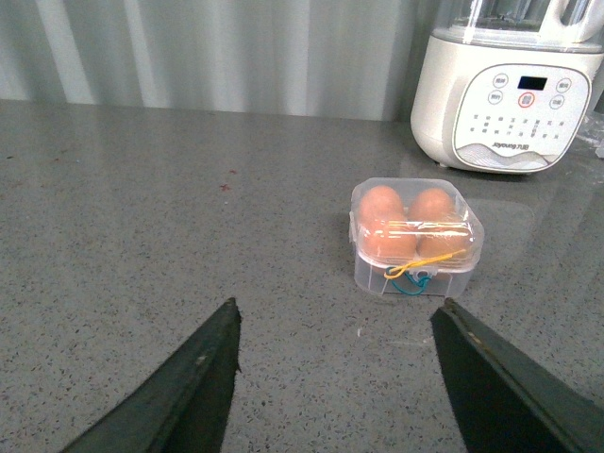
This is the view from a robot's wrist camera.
### For the egg seen at (432, 205), what's the left/right correction for the gripper?
right: 107mm

### Give the horizontal offset in the image from the fingertips to the box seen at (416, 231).
right: 80mm

### Tool tip moves 420mm along its heading. Still short of the box afterwards? Answer yes or no.
no

